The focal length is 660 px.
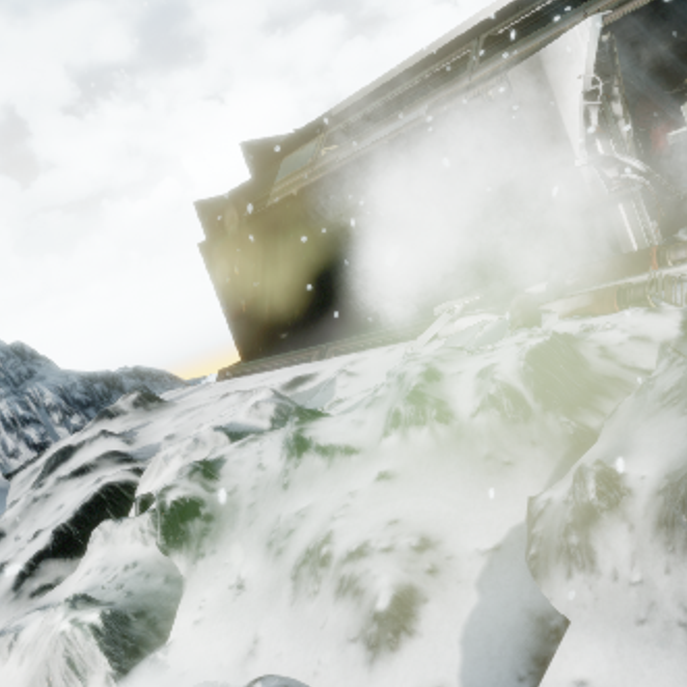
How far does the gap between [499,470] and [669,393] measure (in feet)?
4.12

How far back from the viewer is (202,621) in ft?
17.5

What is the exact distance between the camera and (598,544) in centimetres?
381

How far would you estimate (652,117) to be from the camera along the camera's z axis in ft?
51.1

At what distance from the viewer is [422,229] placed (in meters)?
9.92

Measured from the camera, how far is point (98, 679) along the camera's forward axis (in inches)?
200

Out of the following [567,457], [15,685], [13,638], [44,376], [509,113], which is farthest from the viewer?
[44,376]

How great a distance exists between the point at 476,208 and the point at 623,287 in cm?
304

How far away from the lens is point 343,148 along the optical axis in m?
11.2

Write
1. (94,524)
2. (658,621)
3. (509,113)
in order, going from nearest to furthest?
(658,621)
(94,524)
(509,113)

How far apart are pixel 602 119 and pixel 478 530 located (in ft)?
17.9

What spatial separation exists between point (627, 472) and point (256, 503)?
3.33 metres

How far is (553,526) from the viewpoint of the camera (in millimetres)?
4090

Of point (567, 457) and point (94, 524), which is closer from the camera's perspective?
point (567, 457)

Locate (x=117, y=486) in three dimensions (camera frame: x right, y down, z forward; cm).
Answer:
(-261, 162, 774)

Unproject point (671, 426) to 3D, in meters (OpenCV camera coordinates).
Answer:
(1.98, 0.48, 4.14)

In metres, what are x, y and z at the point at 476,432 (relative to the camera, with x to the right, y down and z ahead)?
(1.01, 0.66, 5.20)

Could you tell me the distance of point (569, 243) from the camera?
27.1ft

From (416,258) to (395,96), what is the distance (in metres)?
3.19

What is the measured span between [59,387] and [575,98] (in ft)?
39.4

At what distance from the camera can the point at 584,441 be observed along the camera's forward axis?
15.9ft

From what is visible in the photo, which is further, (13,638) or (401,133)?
(401,133)

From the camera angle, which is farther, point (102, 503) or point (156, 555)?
point (102, 503)
